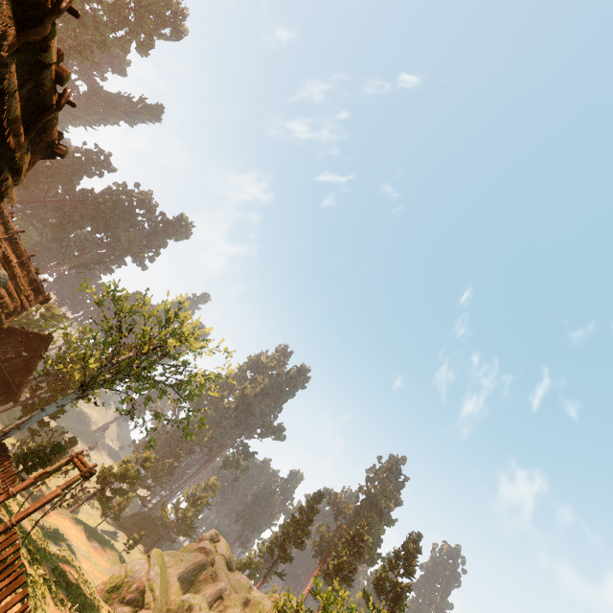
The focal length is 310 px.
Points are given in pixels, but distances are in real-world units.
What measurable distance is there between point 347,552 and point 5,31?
196ft

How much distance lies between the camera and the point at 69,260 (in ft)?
242

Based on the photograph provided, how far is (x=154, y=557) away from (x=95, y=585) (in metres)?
4.87

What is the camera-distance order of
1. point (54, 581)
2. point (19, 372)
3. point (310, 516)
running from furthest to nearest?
point (310, 516) > point (19, 372) > point (54, 581)

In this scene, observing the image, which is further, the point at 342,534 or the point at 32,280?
the point at 342,534

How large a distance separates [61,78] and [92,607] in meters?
31.8

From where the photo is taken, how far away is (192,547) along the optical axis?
43312 mm

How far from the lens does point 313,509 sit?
50.9 metres

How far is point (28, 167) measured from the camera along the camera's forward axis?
7.03 metres

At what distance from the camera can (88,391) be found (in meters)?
21.6

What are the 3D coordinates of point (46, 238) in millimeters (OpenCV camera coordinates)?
(-64534, -16995, 76062)

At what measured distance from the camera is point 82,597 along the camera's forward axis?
70.3 ft

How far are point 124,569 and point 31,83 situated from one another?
38.0m

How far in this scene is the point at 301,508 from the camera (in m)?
50.7

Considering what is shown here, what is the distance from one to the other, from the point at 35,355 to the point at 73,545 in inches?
806

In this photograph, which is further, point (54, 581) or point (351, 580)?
point (351, 580)

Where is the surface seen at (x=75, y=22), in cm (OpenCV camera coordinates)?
(-3726, -4575, 4938)

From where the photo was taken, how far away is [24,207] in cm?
6919

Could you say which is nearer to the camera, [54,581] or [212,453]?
[54,581]

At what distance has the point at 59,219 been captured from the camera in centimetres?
7044

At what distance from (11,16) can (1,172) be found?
289 centimetres

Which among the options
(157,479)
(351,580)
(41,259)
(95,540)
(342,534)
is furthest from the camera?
(41,259)

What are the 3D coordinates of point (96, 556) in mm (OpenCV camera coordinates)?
(-25444, 30197, 37094)
